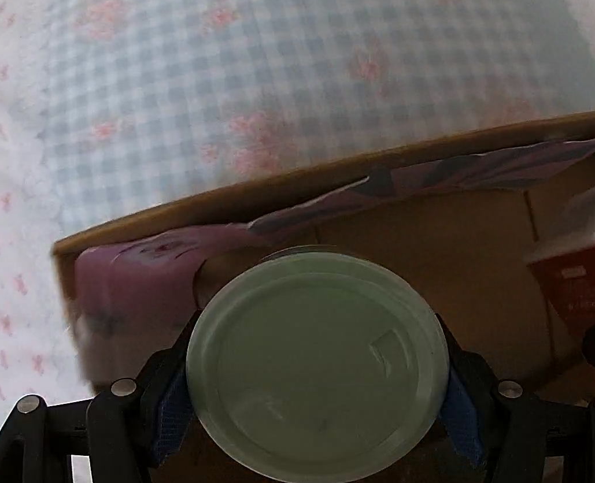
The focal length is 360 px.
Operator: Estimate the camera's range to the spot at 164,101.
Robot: 0.188 metres
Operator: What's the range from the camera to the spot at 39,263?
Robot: 0.192 metres
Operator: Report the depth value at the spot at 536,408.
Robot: 0.063 metres
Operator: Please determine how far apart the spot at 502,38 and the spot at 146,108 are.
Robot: 0.233 metres
